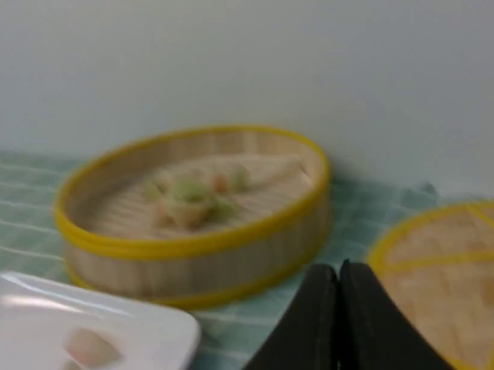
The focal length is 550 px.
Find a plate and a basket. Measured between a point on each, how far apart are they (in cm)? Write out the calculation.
Plate: at (43, 322), depth ≈ 42.6 cm
Basket: at (193, 264), depth ≈ 44.2 cm
Offset in the image plane ≈ 12.0 cm
Depth offset = 44.2 − 42.6 = 1.6 cm
Distance = √(offset in the image plane² + depth offset²) = √(12.0² + 1.6²) = 12.1 cm
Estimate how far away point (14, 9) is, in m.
0.67
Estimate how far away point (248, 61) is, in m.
0.61
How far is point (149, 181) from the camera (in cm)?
59.4
